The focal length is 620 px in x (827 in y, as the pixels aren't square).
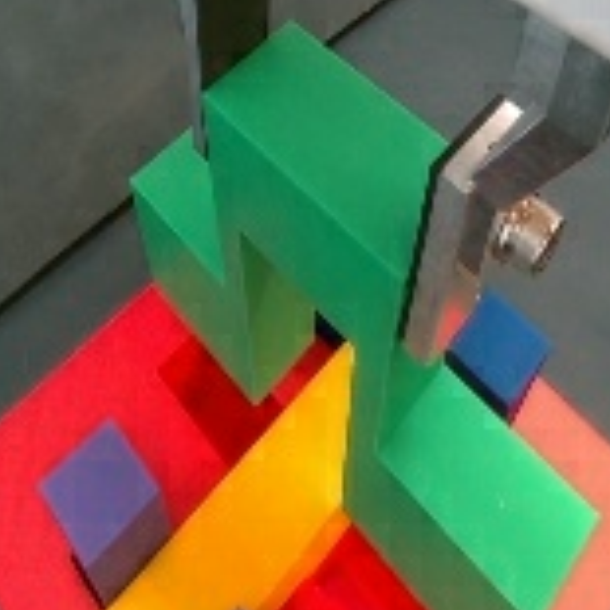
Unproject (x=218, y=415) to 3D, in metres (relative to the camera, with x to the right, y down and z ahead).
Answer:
(-0.043, 0.041, 0.303)

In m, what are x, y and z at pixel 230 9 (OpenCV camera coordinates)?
(-0.018, -0.054, 0.151)

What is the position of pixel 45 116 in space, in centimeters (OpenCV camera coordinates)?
(-15.8, -8.6, 37.3)

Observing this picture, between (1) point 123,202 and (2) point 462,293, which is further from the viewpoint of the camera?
(1) point 123,202

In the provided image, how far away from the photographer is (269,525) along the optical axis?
0.228m

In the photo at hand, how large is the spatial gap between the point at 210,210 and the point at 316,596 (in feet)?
0.401

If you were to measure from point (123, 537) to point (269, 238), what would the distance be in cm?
9.4

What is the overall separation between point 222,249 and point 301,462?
0.081 meters

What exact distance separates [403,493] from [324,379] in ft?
0.291

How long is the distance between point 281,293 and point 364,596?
4.80 inches

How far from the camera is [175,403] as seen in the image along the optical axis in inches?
11.13

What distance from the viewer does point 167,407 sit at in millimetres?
282

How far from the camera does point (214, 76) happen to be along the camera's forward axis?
15.7 centimetres

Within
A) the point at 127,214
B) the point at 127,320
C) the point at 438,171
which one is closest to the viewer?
the point at 438,171

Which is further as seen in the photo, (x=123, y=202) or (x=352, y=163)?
(x=123, y=202)

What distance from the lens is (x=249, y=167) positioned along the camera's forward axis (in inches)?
6.04

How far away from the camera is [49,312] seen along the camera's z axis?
369 mm

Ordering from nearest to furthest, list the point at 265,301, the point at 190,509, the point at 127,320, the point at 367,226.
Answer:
the point at 367,226, the point at 265,301, the point at 190,509, the point at 127,320

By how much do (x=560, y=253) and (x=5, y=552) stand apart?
0.347 m

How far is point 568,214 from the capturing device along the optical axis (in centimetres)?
42.4

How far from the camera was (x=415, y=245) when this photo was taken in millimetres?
124

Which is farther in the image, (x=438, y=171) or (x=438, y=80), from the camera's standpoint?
(x=438, y=80)

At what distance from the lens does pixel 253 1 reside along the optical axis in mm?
156
